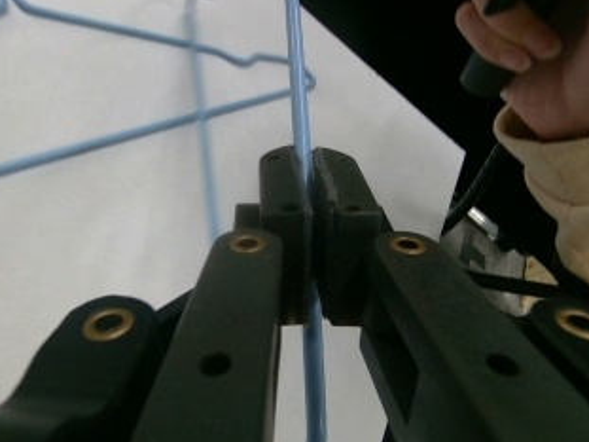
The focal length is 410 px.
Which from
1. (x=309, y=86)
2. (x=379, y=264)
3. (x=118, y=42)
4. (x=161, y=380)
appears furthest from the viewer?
(x=309, y=86)

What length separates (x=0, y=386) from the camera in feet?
0.494

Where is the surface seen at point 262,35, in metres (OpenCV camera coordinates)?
(-0.028, -0.160, 0.352)

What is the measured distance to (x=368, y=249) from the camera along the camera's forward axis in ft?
0.290

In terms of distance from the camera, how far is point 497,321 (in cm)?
6.1

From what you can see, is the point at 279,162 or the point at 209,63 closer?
the point at 279,162

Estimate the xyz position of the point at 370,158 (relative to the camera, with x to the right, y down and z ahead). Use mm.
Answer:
(63, -52, 346)

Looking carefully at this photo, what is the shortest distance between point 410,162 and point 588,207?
0.160 meters

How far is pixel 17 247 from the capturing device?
176mm

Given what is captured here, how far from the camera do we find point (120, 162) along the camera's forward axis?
0.223m

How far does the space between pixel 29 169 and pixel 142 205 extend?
56mm

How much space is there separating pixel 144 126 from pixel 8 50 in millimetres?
81

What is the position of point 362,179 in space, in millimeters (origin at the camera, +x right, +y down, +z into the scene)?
(17, -10, 101)

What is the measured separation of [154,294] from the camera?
19.8 cm

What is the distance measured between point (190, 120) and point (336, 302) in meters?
0.205

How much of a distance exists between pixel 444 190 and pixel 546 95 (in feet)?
0.593

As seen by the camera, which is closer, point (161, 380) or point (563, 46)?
point (161, 380)

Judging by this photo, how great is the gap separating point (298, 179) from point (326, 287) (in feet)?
0.093

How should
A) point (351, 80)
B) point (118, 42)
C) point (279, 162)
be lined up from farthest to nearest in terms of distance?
point (351, 80)
point (118, 42)
point (279, 162)

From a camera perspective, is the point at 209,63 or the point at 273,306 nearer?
the point at 273,306

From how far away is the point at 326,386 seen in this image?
225 mm

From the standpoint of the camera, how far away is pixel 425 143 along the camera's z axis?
403 mm

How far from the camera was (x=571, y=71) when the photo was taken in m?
0.186
